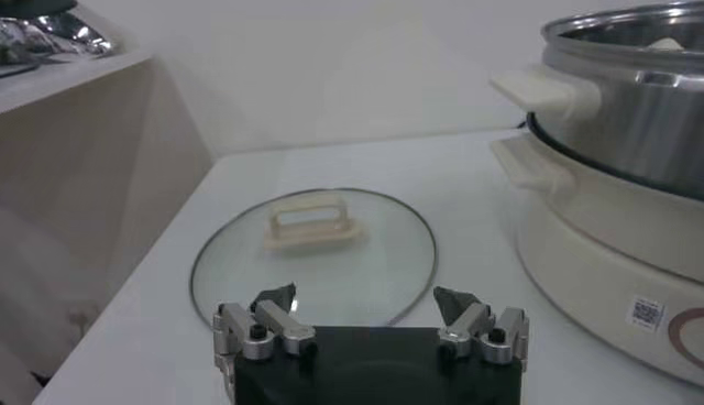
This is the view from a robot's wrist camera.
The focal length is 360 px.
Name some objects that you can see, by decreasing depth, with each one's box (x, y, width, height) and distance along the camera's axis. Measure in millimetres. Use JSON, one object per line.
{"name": "glass lid", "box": [190, 188, 247, 138], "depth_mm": 411}
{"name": "white electric cooker", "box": [493, 133, 211, 252], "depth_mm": 246}
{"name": "stainless steel steamer pot", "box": [492, 2, 212, 198], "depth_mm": 208}

